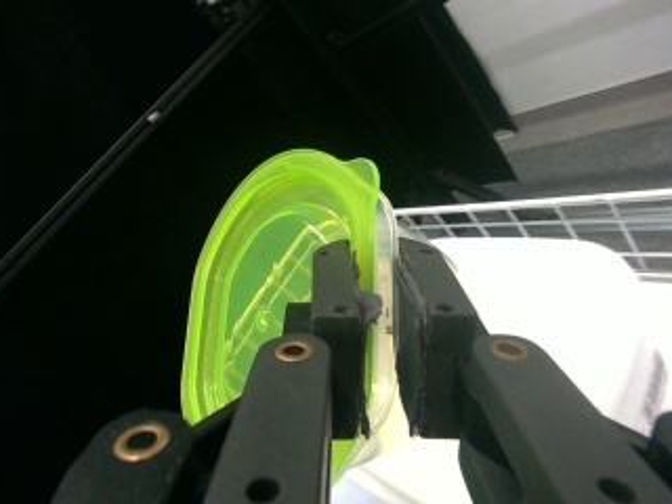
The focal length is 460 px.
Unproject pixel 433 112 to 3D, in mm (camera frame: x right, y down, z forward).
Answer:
(301, -431, 1410)

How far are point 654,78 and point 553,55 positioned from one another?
0.329 m

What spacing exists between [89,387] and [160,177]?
510 mm

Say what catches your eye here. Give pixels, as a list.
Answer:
- lime-green lid (278, 284)

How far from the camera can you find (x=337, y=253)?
12.3cm

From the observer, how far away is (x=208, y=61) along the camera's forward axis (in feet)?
3.817

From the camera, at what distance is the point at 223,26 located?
120.2 centimetres

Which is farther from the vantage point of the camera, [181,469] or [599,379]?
[599,379]

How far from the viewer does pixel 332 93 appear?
138.2cm

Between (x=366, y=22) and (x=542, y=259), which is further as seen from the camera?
(x=366, y=22)

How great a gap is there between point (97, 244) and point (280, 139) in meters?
0.555

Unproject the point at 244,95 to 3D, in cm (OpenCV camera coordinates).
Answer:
(-24.6, -42.2, 122.6)

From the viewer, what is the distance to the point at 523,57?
1.660m

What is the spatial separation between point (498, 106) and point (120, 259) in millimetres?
1536

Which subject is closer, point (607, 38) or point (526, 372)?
point (526, 372)

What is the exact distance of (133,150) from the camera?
1055 millimetres

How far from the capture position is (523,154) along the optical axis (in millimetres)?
1715

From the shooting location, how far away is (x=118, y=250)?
3.440ft
